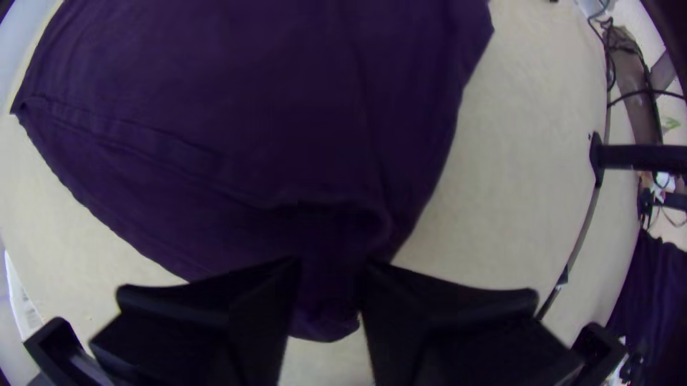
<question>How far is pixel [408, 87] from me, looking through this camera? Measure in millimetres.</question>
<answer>Roughly 123 millimeters</answer>
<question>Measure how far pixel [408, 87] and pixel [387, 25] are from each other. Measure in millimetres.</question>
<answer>Roughly 43 millimeters</answer>
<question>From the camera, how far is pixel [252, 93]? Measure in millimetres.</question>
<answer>Roughly 120 millimeters</answer>
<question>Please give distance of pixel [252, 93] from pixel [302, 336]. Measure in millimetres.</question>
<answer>Roughly 143 millimeters</answer>
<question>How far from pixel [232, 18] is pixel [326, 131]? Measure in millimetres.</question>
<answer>Roughly 94 millimeters</answer>
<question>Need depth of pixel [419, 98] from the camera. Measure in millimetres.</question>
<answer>Roughly 124 millimeters</answer>
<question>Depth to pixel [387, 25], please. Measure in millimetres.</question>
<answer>Roughly 118 millimeters</answer>
